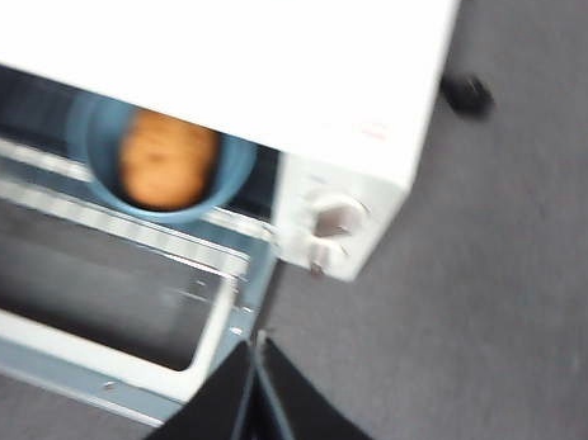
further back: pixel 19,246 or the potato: pixel 19,246
